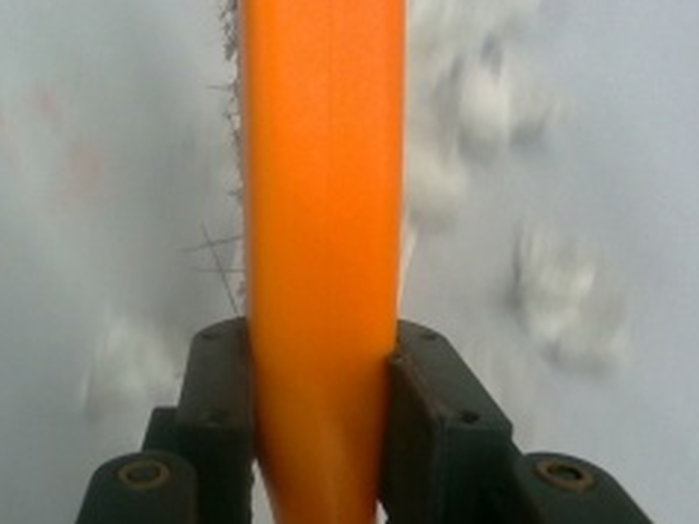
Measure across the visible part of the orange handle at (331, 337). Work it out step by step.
Actual span ≈ 2.0 cm
Opposite edges: (253, 337), (395, 337)
Apparent span = 395 - 253 = 142 px
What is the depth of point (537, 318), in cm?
22.1
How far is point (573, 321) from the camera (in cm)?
22.0
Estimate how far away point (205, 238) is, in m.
0.231
